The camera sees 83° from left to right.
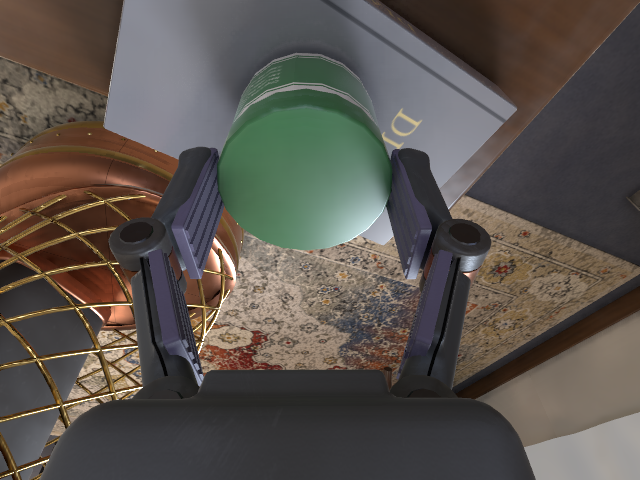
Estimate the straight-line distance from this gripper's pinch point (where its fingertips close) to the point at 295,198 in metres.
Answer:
0.005

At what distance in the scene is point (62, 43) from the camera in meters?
0.178

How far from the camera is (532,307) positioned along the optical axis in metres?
1.310

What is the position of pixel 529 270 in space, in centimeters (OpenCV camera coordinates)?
(67.8, 9.9, 116.3)

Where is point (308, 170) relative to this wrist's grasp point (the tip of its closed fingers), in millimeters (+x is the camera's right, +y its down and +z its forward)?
(1, -6, -6)

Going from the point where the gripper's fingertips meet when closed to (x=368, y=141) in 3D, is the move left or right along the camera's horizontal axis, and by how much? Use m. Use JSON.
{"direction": "right", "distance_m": 0.022}

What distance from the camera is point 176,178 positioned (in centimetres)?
11.9

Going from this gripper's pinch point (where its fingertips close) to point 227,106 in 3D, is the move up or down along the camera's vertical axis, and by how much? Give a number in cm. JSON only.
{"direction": "up", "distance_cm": 4.6}

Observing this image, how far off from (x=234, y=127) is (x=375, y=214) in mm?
62

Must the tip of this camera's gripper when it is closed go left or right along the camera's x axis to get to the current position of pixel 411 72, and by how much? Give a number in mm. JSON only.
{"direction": "right", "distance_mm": 47}

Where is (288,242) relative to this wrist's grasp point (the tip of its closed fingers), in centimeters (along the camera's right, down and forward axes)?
(-0.8, 2.0, 1.9)

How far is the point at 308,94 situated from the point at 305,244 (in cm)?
6.2

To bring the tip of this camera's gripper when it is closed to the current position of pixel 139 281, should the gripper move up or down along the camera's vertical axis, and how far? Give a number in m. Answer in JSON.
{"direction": "down", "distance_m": 0.030}

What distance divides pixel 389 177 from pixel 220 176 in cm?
6.1

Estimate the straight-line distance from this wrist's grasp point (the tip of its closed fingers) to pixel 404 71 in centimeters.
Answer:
7.7

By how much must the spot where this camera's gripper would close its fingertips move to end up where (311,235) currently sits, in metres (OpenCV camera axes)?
(0.002, 0.017, 0.016)

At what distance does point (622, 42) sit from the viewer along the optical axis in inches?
27.45

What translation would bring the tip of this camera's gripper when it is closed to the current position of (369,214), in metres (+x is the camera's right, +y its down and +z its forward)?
(0.025, 0.008, 0.009)

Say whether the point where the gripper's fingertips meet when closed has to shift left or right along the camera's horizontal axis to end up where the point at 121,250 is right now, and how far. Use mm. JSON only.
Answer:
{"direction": "left", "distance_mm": 46}

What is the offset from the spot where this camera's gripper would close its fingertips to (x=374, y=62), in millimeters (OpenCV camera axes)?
(30, -60, 25)
